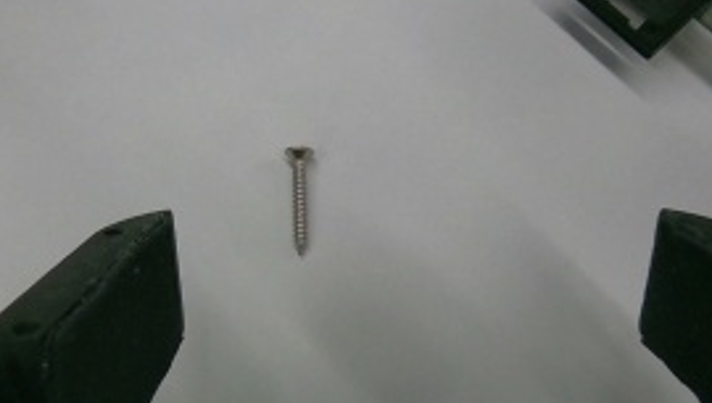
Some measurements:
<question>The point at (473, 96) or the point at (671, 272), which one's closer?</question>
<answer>The point at (671, 272)</answer>
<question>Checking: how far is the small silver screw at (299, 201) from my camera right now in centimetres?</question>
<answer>Approx. 13.3 centimeters</answer>
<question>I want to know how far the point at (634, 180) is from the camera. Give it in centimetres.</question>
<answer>Approx. 13.0 centimeters</answer>
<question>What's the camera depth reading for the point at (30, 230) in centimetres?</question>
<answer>Approx. 13.8 centimeters</answer>
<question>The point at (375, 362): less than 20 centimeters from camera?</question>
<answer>Yes</answer>
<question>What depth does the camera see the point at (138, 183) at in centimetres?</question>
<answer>Approx. 14.0 centimeters</answer>
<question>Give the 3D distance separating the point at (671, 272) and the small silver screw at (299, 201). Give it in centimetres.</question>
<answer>Approx. 7.8 centimeters</answer>
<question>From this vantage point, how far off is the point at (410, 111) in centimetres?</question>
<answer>Approx. 13.9 centimeters</answer>
